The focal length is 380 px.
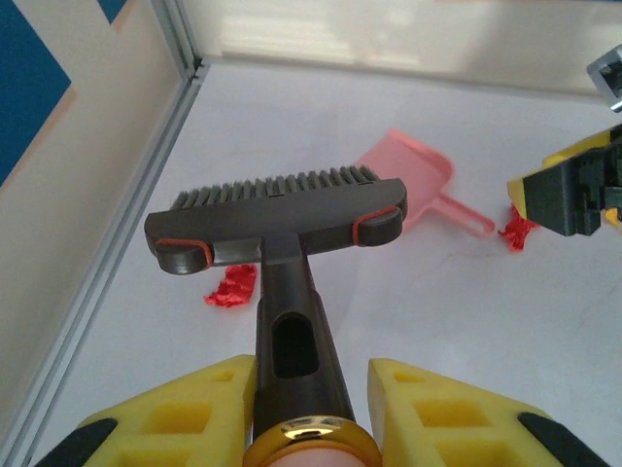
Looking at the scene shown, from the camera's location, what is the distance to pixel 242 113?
0.593 m

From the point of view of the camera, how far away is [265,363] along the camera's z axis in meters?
0.094

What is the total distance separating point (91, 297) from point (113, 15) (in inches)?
14.22

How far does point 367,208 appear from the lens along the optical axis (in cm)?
18.6

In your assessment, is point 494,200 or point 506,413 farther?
point 494,200

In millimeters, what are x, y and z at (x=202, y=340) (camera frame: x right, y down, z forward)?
(-122, 120, 428)

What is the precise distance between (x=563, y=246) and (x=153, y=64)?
636 mm

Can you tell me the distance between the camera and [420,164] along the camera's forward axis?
53.0 cm

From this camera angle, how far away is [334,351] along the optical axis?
0.327 ft

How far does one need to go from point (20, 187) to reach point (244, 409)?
440mm

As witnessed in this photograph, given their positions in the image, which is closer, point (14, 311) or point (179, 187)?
point (14, 311)

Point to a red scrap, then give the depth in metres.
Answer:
(231,286), 0.432 metres

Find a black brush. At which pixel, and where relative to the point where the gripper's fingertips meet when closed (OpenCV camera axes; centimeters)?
(277, 219), offset (-1.8, -4.1, 8.8)

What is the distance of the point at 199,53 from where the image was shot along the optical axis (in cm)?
67.8

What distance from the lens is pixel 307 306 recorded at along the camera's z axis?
4.45 inches

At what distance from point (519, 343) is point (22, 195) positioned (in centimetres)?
55.7

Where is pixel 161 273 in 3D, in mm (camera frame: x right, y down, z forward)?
(-184, 50, 468)

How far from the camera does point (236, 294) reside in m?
0.429

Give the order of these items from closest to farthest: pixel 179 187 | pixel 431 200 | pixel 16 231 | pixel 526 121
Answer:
pixel 16 231, pixel 431 200, pixel 179 187, pixel 526 121
